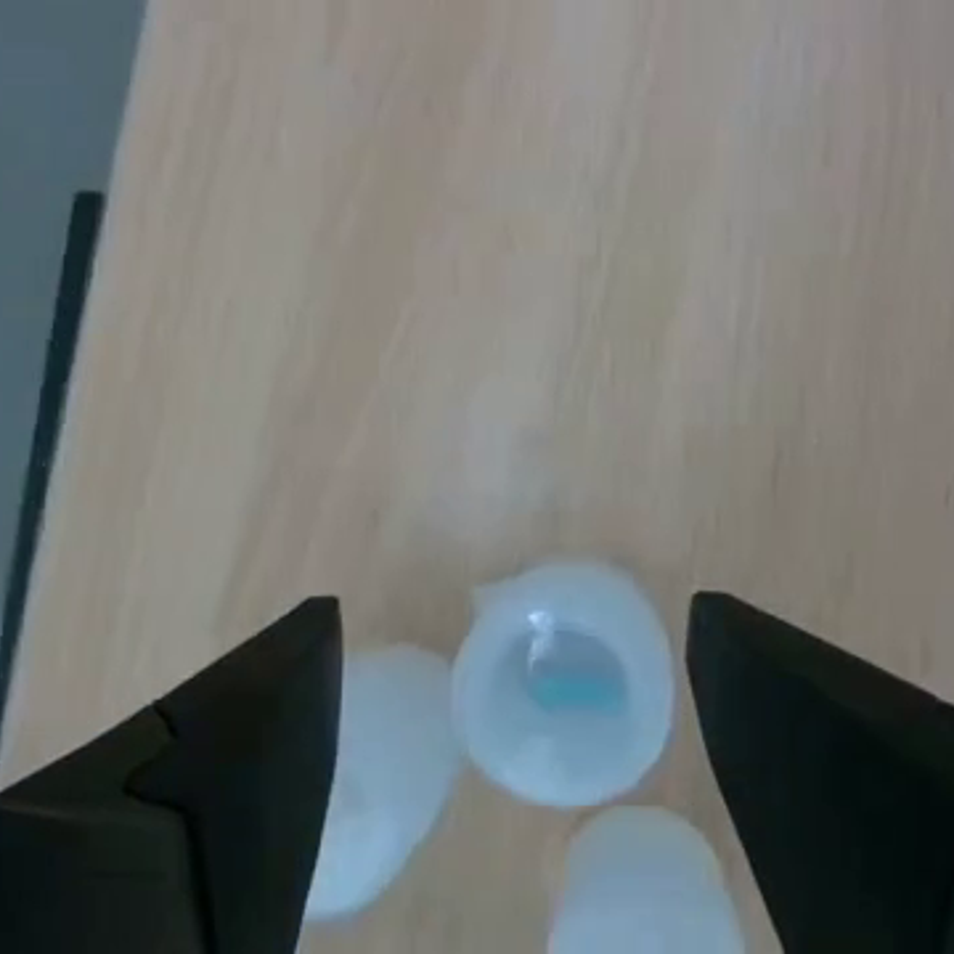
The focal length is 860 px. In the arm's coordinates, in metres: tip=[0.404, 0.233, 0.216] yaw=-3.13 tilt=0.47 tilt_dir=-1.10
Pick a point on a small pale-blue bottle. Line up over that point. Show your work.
Small pale-blue bottle: at (565, 682)
Where the gripper would land: (528, 626)
Error right in the picture ≈ 0.006 m
Error up in the picture ≈ -0.008 m
Picture right, in the arm's axes = (cos(yaw), sin(yaw)) = (cos(-3.13), sin(-3.13)) = (-1.000, -0.012)
Picture up, in the arm's axes = (-sin(yaw), cos(yaw)) = (0.012, -1.000)
Move = error right × picture right + error up × picture up = 0.006 × (-1.000, -0.012) + (-0.008) × (0.012, -1.000) = (-0.006, 0.008) m
Target = tip + move = (0.404, 0.233) + (-0.006, 0.008) = (0.398, 0.241) m
Distance to move = √((-0.006)² + 0.008²) = 0.010 m
Already lined up (within 0.02 m)? 0.010 < 0.02, so yes
